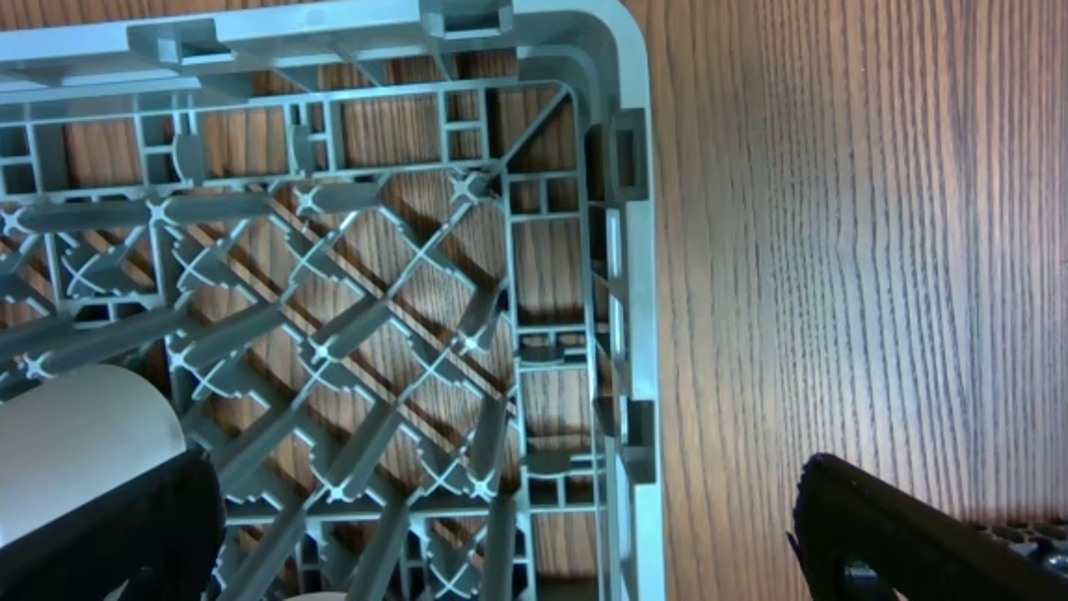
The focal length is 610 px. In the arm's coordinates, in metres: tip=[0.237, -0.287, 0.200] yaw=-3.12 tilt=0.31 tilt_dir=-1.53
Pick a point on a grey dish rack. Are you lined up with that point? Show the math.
Grey dish rack: pixel (162, 71)
Where the gripper would land: (511, 288)
Offset right in the image ≈ -0.133 m
Offset up in the image ≈ 0.091 m
Image right, in the arm's axes = (cos(yaw), sin(yaw)) = (cos(-3.12), sin(-3.12)) = (-1.000, -0.022)
Image up, in the arm's axes = (-sin(yaw), cos(yaw)) = (0.022, -1.000)
Move = offset right · image right + offset up · image up = -0.133 · (-1.000, -0.022) + 0.091 · (0.022, -1.000) = (0.135, -0.088) m
Goal = tip + move = (0.237, -0.287) + (0.135, -0.088) = (0.372, -0.375) m
Length of the move = √(0.135² + (-0.088)²) = 0.161 m
Lined up (within 0.02 m)? 0.161 ≥ 0.02, so no
